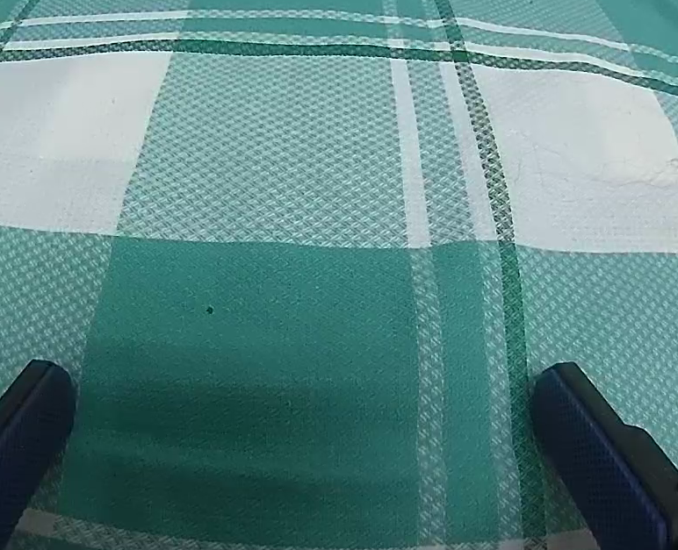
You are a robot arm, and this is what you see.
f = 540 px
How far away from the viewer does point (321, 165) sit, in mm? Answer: I'd say 143 millimeters.
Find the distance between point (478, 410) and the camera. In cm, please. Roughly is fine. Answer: Roughly 11 centimeters from the viewpoint.
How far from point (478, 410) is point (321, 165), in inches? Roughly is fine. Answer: About 3 inches apart.
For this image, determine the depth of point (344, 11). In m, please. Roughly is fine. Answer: Close to 0.18 meters.
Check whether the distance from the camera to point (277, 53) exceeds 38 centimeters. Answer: no
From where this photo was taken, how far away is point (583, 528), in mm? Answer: It's about 97 millimeters away.
